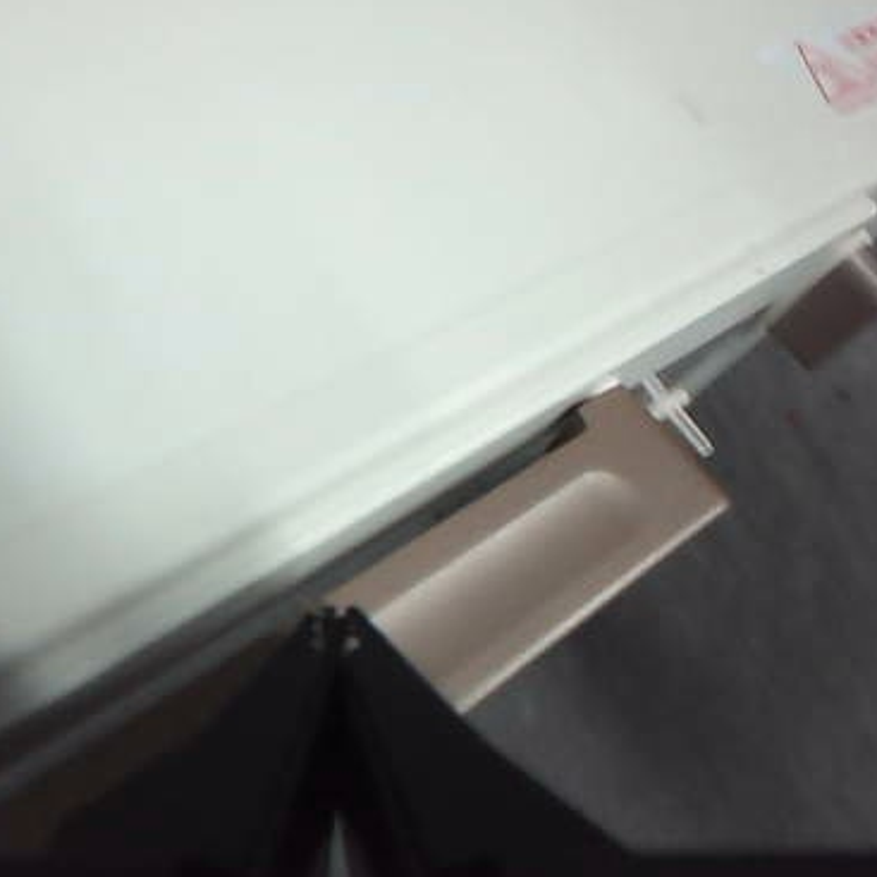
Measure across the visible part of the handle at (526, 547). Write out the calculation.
Actual size ≈ 2.2 cm
Opposite edges: (487, 497), (583, 620)
Size in the image = √((583 − 487)² + (620 − 497)²) = 156 px
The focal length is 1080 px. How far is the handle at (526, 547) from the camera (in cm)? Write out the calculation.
Distance = focal length × actual size / size in the image = 1080 × 2.2 / 156 = 15.2 cm
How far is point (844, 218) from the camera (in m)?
0.207
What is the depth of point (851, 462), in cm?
46.6
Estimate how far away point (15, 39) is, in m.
0.159
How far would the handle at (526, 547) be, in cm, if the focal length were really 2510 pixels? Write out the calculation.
Distance = focal length × actual size / size in the image = 2510 × 2.2 / 156 = 35.4 cm
